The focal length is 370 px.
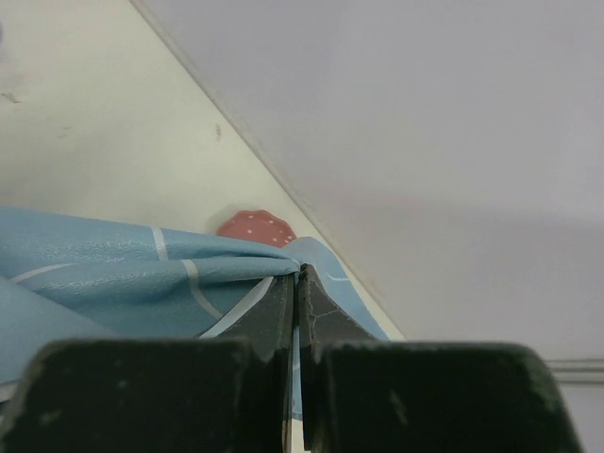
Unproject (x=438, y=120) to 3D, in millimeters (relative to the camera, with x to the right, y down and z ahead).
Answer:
(190, -149, 509)

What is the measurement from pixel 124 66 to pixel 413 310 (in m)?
0.700

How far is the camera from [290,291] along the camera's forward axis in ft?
0.367

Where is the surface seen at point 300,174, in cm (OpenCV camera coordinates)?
(-0.2, -9.9, 68.4)

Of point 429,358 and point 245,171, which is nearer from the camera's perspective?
point 429,358

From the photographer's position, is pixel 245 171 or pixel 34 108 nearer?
pixel 34 108

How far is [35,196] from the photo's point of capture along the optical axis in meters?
0.442

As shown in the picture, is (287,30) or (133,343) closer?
(133,343)

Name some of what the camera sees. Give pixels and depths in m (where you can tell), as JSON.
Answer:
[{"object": "red plate", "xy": [257, 225], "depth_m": 0.639}, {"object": "placemat", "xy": [142, 274]}]

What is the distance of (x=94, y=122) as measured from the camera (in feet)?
1.692

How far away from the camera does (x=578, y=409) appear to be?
0.619 meters

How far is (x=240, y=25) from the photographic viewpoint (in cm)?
55.3

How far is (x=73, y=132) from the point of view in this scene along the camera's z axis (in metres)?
0.492

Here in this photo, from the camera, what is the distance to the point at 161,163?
565 mm

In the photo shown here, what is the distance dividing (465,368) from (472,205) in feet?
1.940

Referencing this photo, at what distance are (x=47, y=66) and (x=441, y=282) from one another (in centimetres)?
71.7

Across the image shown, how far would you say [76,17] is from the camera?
0.541m

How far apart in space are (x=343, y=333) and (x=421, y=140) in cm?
51.1
